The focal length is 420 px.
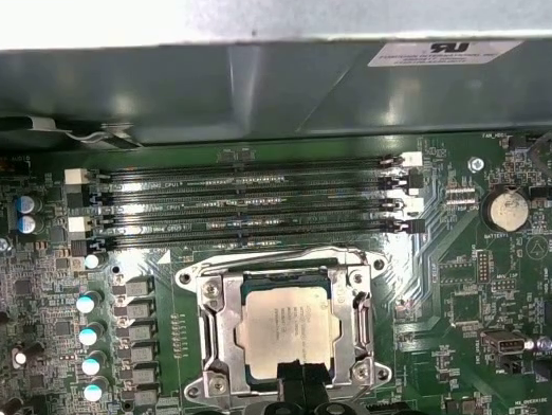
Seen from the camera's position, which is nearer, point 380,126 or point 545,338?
point 380,126

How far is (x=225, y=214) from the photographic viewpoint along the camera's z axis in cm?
20.2

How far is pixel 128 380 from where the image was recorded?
0.657 ft

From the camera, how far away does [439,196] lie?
0.694ft

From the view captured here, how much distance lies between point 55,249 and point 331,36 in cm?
18.7

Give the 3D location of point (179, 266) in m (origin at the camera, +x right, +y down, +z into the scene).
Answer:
(-0.047, 0.028, 0.202)

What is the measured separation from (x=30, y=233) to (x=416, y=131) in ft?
0.612

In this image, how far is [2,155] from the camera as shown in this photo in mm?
191

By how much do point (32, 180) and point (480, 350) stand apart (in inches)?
9.44

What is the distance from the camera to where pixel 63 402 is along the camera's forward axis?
0.199m

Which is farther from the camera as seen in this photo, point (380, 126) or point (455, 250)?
point (455, 250)

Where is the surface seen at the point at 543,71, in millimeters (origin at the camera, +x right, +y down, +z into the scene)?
(73, -37, 115)

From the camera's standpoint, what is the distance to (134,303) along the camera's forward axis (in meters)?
0.195

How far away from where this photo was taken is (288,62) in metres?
0.101

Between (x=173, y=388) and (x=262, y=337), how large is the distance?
0.170 feet

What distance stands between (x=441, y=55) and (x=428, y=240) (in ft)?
0.433

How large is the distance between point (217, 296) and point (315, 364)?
0.195 feet

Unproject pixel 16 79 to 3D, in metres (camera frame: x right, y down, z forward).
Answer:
(-0.069, -0.034, 0.112)

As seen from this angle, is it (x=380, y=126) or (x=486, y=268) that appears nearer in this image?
(x=380, y=126)

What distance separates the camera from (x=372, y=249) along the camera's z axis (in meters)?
0.209

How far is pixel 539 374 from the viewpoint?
0.214m
